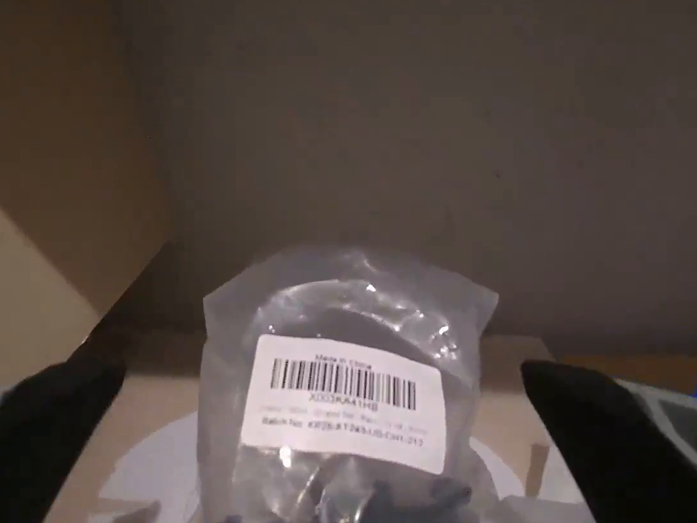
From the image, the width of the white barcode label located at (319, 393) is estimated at 2.7cm.
